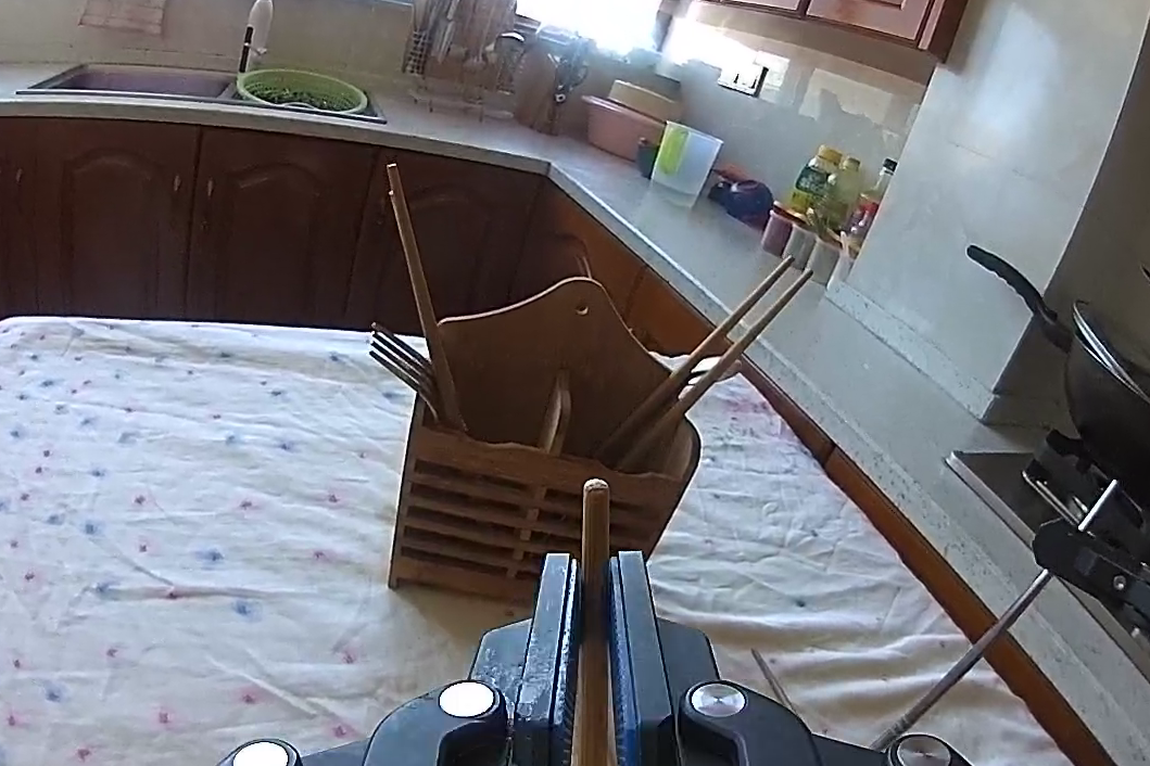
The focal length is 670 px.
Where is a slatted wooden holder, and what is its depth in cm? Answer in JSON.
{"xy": [482, 510], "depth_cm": 34.4}
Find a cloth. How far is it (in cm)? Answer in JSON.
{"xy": [131, 569], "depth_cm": 30.3}
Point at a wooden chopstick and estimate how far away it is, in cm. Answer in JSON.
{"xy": [596, 539], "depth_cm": 12.0}
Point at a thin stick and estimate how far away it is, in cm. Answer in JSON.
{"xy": [674, 382], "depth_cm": 37.7}
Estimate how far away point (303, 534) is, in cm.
37.7
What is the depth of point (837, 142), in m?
1.333
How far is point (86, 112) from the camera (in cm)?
89.3
